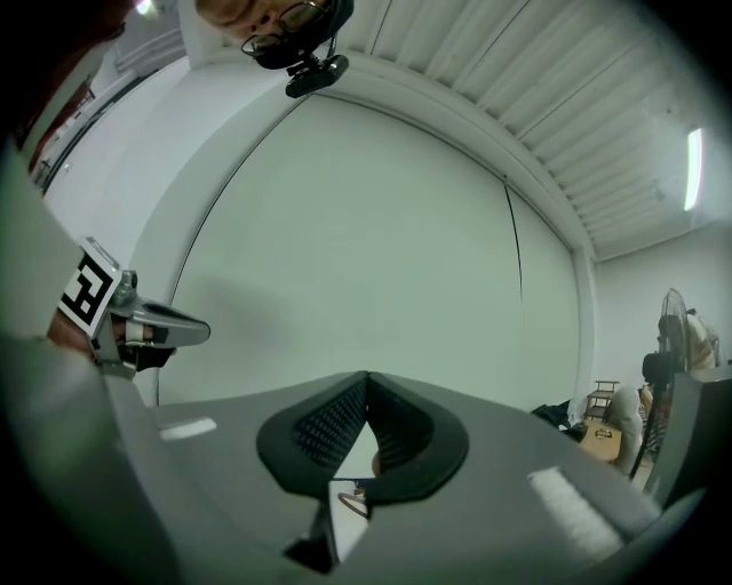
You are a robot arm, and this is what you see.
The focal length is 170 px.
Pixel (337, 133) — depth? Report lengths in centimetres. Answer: 73.7
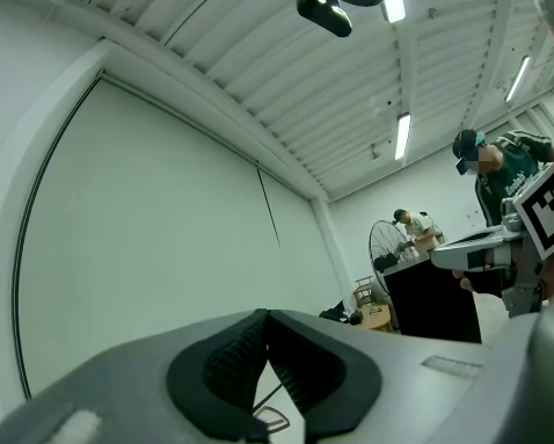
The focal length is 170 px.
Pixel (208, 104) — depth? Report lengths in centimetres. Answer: 122.4
